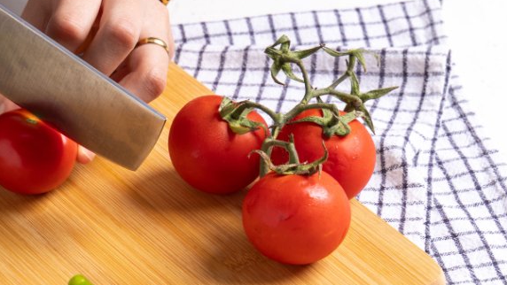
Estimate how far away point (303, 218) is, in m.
0.932
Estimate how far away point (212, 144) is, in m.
1.013
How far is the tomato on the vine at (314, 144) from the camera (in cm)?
100.1
